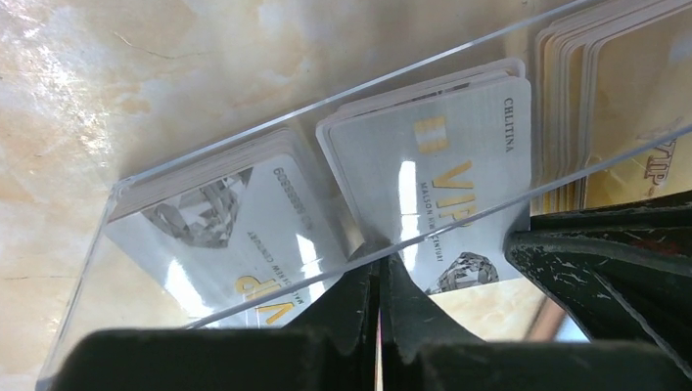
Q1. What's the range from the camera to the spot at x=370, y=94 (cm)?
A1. 12.4 cm.

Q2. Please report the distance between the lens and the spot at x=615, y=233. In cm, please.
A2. 10.7 cm.

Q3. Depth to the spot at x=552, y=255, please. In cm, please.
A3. 12.2 cm.

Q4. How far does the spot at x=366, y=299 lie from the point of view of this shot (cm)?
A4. 9.4 cm.

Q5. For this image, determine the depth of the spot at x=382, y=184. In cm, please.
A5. 12.4 cm.

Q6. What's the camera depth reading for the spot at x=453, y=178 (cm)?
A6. 12.5 cm.

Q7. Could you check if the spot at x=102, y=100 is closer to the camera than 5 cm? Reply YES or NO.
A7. NO.

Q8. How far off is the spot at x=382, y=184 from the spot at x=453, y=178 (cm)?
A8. 2.2 cm.

